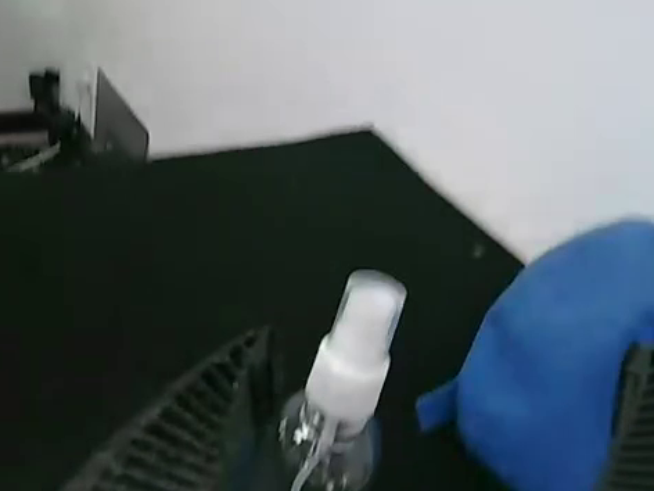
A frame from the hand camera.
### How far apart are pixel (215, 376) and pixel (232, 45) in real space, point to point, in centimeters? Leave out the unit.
75.0

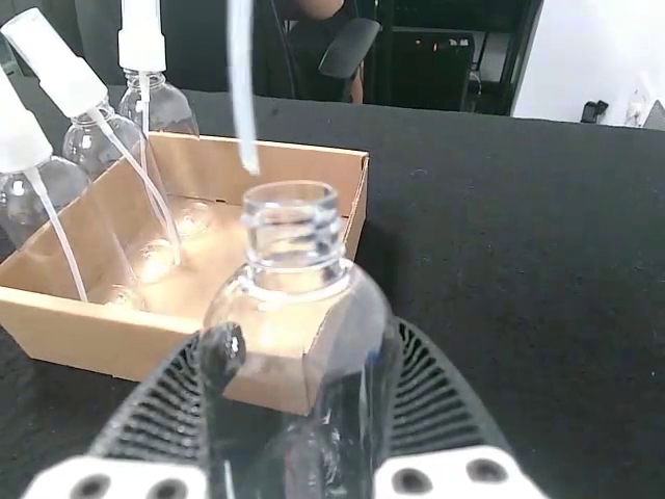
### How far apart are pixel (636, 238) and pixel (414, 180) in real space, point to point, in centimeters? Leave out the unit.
17.6

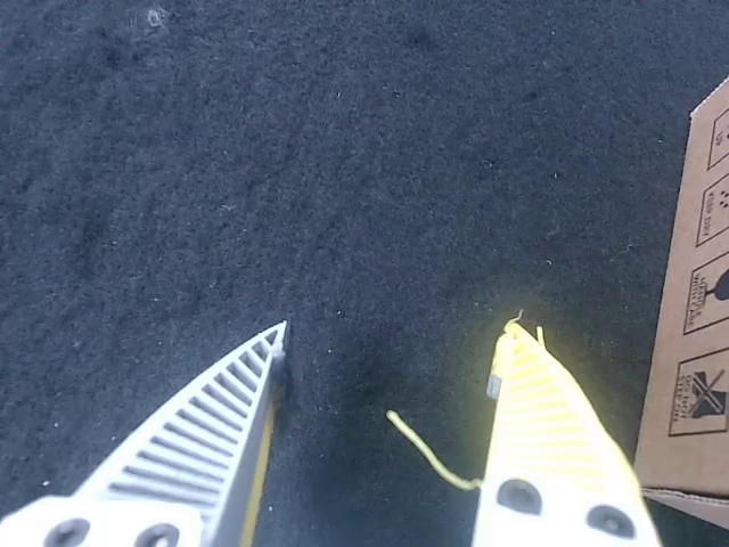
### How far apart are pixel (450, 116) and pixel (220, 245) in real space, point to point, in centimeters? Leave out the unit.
11.6

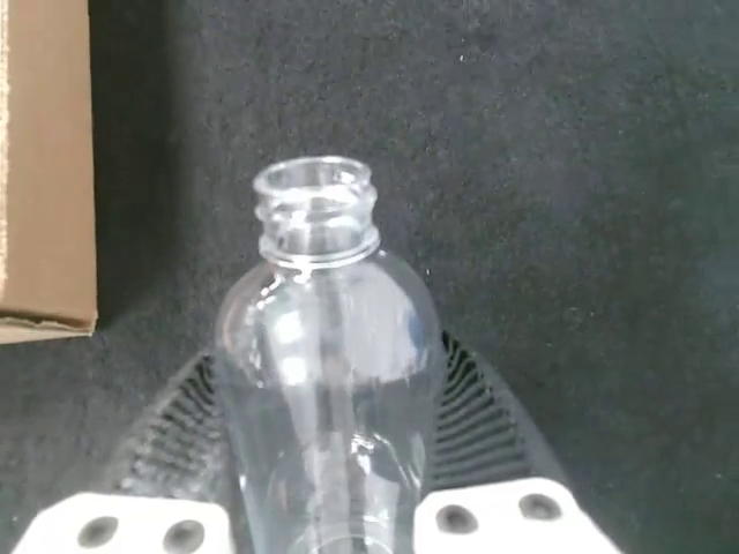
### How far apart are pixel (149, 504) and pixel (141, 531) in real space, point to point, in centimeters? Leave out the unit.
0.5

